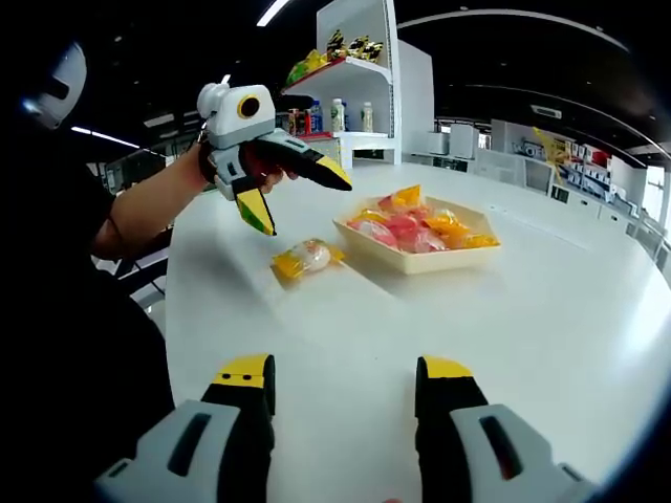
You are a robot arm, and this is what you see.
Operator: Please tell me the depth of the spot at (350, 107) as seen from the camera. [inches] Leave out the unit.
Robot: 40.5
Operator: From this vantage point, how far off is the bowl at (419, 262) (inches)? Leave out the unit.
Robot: 7.6
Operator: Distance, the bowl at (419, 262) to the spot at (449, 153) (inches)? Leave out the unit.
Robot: 100.6
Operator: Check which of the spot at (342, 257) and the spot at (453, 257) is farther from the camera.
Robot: spot at (342, 257)
